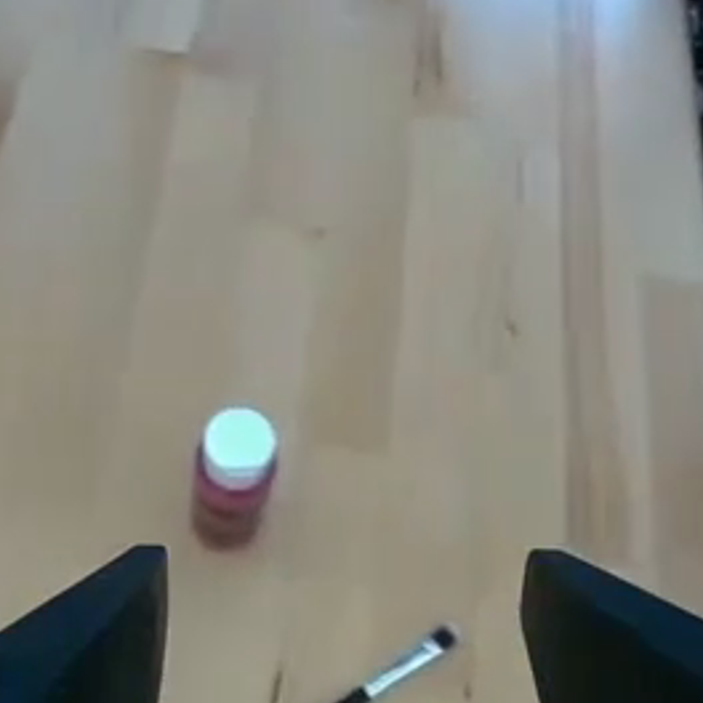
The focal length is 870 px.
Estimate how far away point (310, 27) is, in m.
0.551
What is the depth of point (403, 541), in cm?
42.3
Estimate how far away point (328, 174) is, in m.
0.506
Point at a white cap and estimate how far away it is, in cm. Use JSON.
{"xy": [240, 440], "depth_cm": 32.7}
